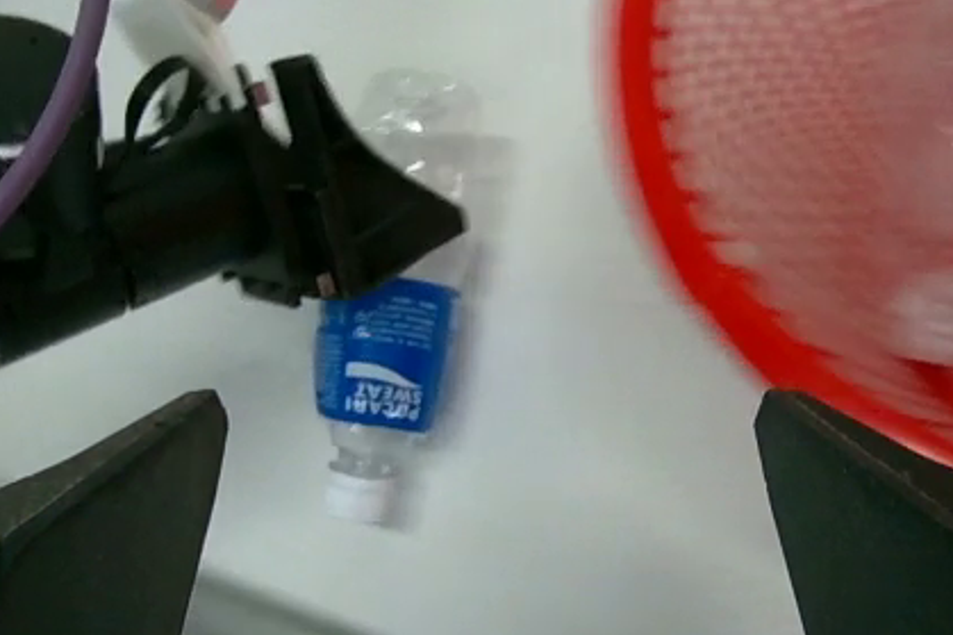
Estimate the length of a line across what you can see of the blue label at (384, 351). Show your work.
Real size ≈ 6.3 cm
Edge pixels: (316, 341), (447, 361)
Size in the image = √((447 - 316)² + (361 - 341)²) = 133 px
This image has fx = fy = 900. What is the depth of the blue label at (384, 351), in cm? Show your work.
Depth = focal length · real size / size in the image = 900 · 6.3 / 133 = 42.6 cm
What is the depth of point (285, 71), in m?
0.347
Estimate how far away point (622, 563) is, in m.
0.395
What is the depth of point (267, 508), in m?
0.493
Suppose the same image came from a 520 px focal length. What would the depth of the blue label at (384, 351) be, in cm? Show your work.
Depth = focal length · real size / size in the image = 520 · 6.3 / 133 = 24.6 cm
